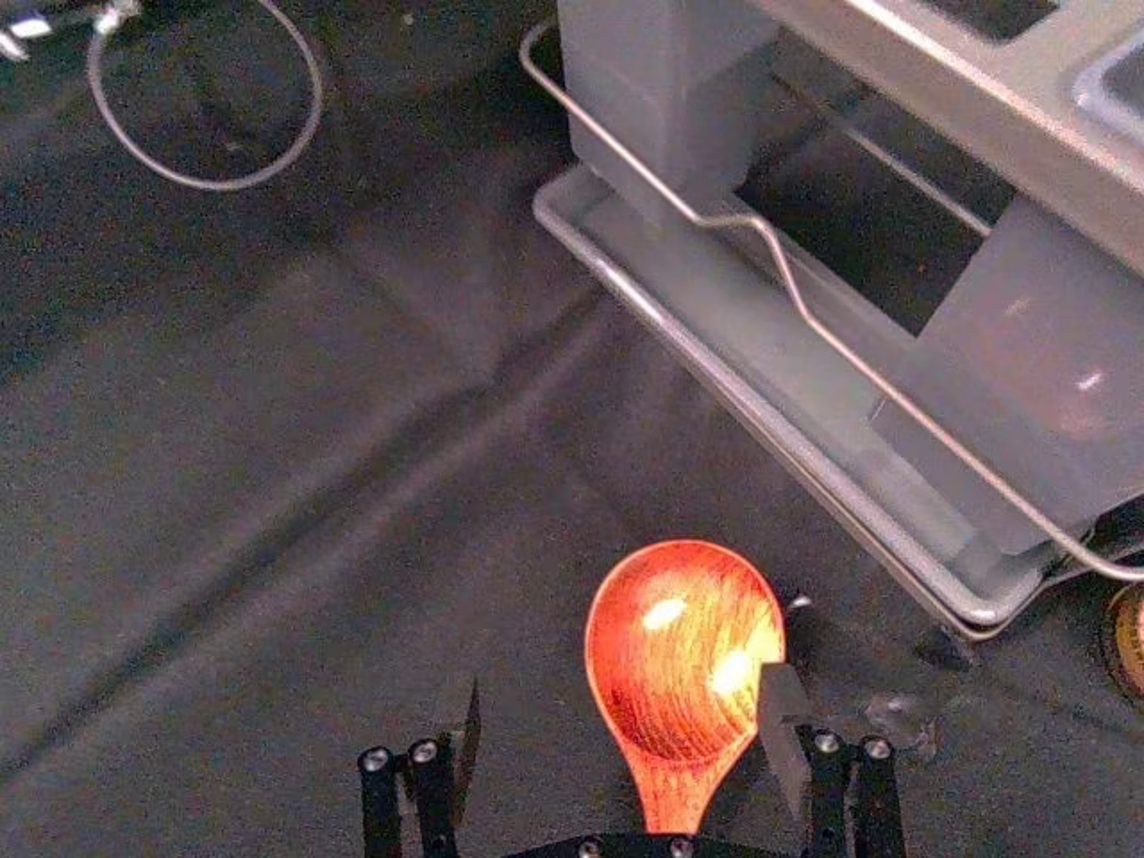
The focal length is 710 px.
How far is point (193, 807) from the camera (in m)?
0.222
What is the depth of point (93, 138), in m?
0.339
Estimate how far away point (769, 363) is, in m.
0.267
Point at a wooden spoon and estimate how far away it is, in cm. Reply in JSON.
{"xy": [685, 621], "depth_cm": 21.5}
